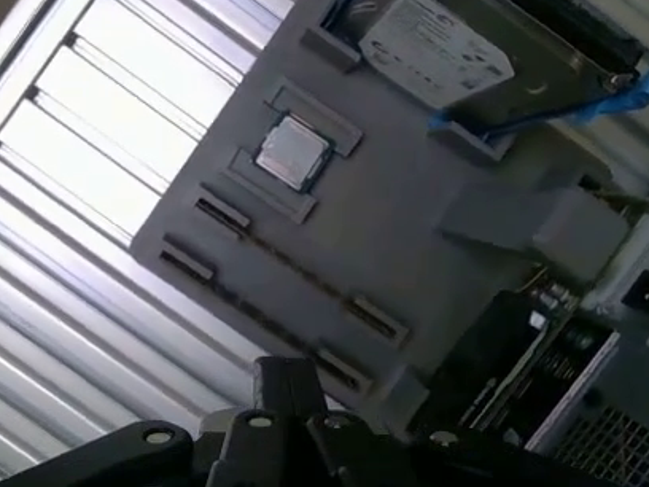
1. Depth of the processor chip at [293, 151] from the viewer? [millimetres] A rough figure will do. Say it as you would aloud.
three hundred fifty-seven millimetres
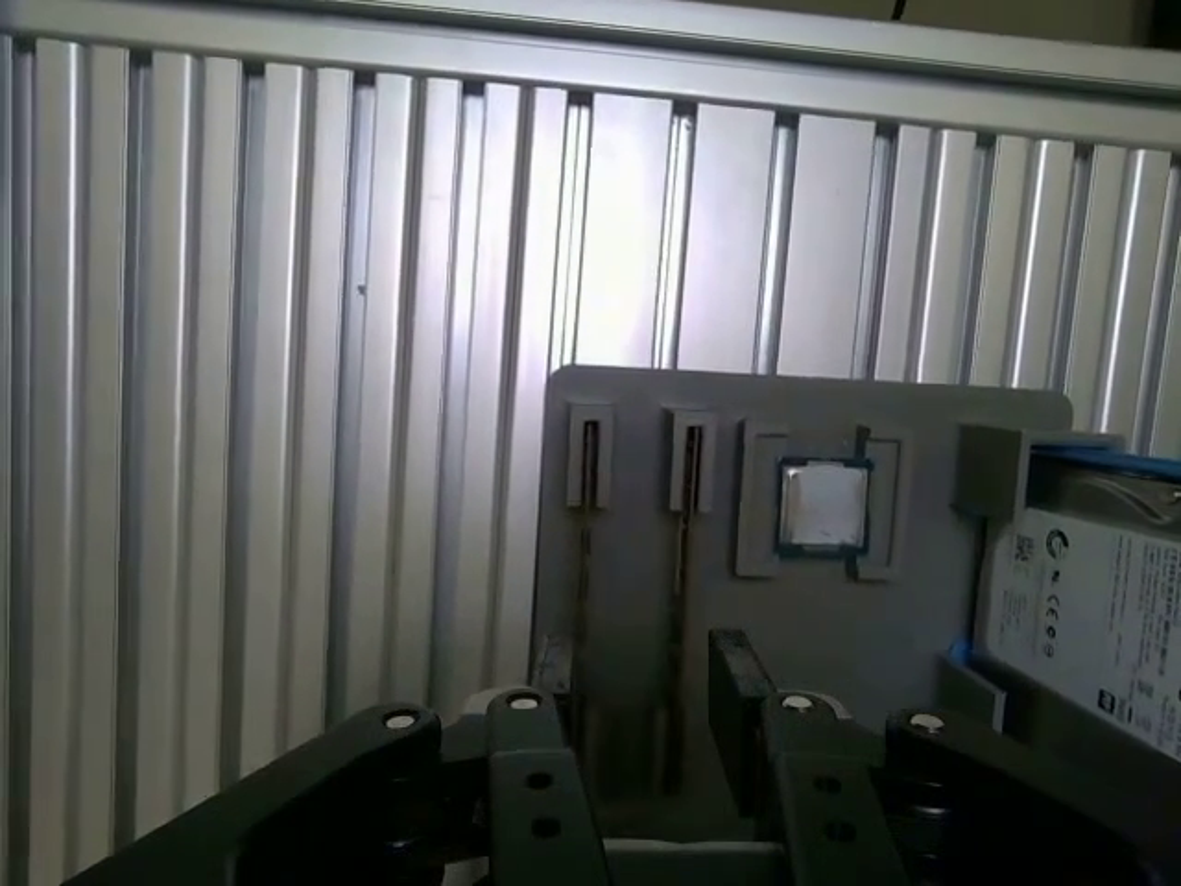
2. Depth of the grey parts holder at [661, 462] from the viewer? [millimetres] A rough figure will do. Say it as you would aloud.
two hundred seventy-three millimetres
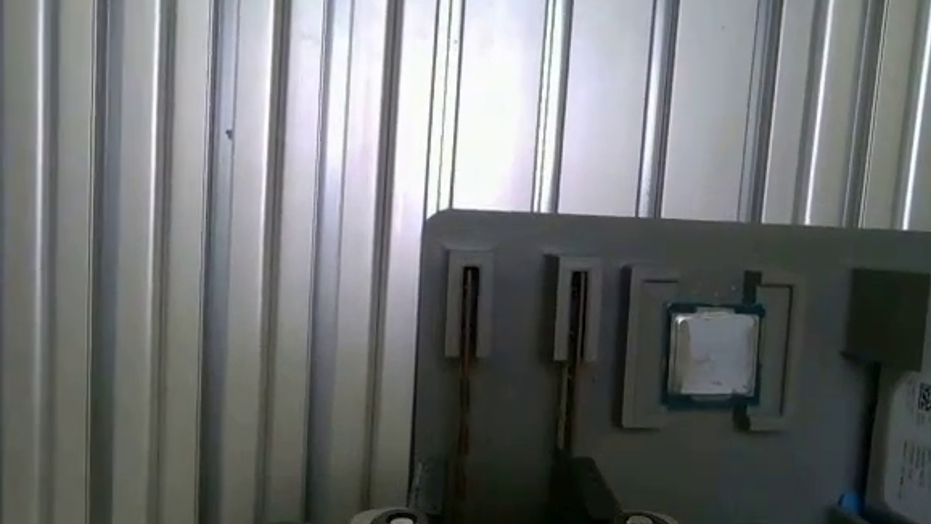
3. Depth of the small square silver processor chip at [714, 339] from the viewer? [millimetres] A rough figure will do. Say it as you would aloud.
two hundred twenty-two millimetres
